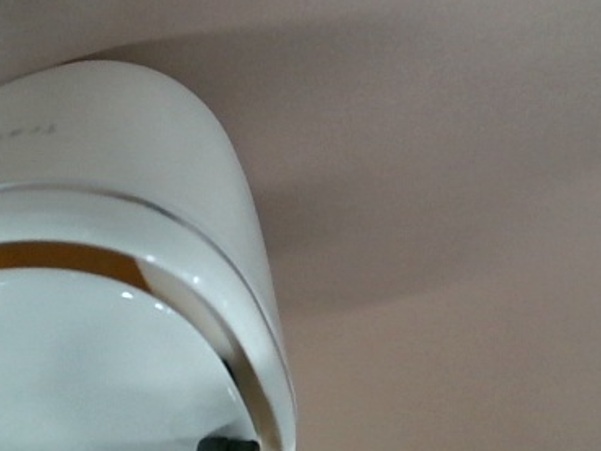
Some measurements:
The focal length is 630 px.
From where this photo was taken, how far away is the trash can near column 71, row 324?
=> ~13.5 centimetres.
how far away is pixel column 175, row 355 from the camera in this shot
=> ~14.1 centimetres.
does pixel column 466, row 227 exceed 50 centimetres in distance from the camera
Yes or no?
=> No.
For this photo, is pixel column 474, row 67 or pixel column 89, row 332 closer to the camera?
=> Pixel column 89, row 332.
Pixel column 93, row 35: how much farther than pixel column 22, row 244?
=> ~11.7 centimetres.
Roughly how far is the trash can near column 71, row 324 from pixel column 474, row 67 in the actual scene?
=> ~20.4 centimetres.
